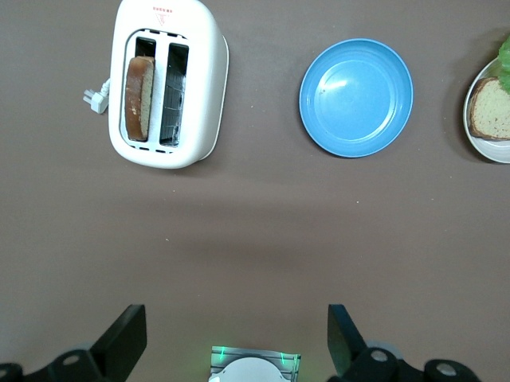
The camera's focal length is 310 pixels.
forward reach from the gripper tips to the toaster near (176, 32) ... 0.24 m
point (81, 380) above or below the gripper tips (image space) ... below
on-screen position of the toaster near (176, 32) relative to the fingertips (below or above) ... above
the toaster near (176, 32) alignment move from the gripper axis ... 0.09 m left, 0.24 m up
